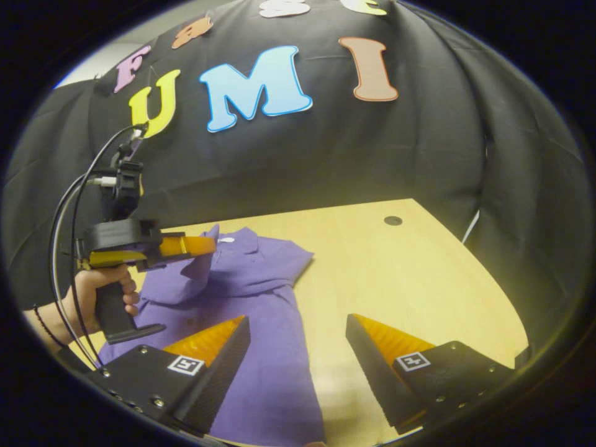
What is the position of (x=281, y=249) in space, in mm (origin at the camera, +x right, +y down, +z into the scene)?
(-37, 67, 449)

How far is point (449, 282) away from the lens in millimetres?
281

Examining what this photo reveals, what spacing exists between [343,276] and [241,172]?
488 mm

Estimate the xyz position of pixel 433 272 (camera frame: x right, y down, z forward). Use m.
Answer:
(0.265, 0.108, 0.315)

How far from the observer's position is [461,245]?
357 millimetres

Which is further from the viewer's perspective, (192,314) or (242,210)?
(242,210)

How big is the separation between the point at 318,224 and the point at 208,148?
1.538 ft

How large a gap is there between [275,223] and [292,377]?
1.623 feet

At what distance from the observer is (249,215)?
0.71 meters

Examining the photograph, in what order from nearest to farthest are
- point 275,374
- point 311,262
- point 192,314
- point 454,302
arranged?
point 275,374, point 454,302, point 192,314, point 311,262

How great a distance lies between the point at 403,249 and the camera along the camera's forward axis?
1.302ft

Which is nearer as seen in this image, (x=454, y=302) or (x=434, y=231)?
(x=454, y=302)

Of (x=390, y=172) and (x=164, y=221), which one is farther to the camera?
(x=164, y=221)

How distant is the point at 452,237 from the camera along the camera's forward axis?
0.39m

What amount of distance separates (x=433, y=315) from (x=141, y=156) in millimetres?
1073

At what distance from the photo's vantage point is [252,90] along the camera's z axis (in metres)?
0.47

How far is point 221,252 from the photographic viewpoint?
18.91 inches

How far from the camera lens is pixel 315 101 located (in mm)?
480

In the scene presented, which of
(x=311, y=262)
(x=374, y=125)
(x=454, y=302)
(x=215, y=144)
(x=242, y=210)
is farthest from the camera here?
(x=242, y=210)

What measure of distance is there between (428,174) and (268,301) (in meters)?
0.65

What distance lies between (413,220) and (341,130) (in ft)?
1.20

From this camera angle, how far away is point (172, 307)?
0.32 metres

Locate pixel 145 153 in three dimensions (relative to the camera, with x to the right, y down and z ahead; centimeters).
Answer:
(-63.1, -33.5, 59.9)
